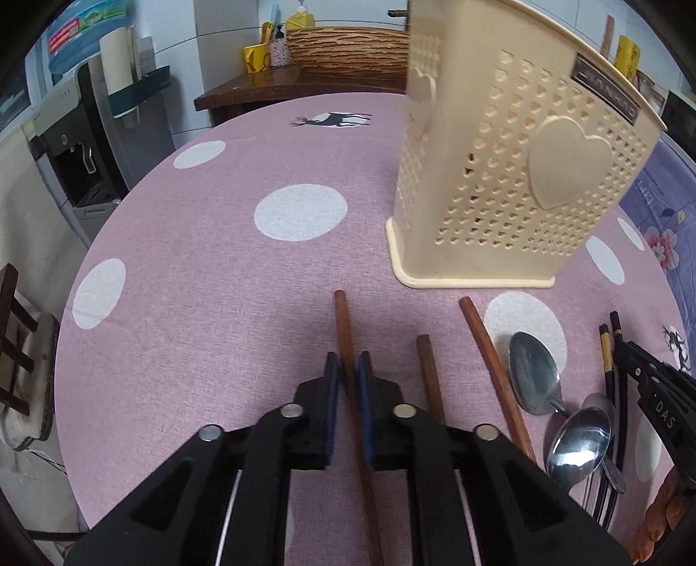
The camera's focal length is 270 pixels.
> How far does the cream perforated plastic utensil holder near [500, 183] lie from the point of view of this shot in inches? Return JSON.
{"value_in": 3.7}
> Which one is closer up, the spot at [312, 288] or the spot at [466, 131]? Return JSON.
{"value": "spot at [466, 131]"}
> So how far is the cream perforated plastic utensil holder near [500, 183] from the spot at [492, 325] in inches? Return JSON.
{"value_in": 3.4}
> Tell me which of the spot at [356, 215] and the spot at [407, 286] is more distant from the lens. Return JSON.
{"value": "spot at [356, 215]"}
> What depth does the camera see the spot at [492, 325] at in inches? Return JSON.
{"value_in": 5.7}
